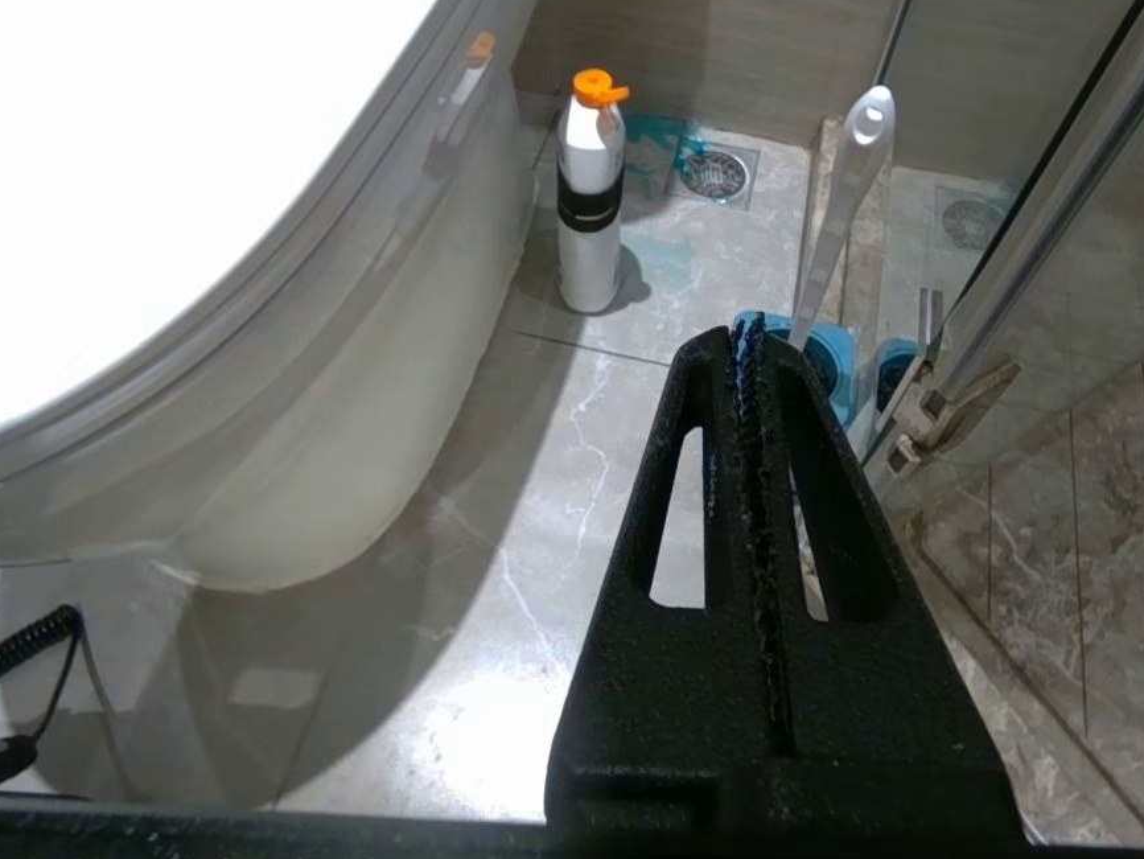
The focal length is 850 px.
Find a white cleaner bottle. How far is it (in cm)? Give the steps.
Location: (592, 201)
Edges: (557, 189), (623, 192)
Size in the image = sqrt((623 - 557)**2 + (192 - 189)**2) = 66 px
True size ~ 5.4 cm
Depth = focal length * true size / size in the image = 850 * 5.4 / 66 = 69.5 cm
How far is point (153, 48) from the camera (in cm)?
40.2
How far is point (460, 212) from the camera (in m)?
0.673
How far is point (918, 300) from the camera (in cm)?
47.8
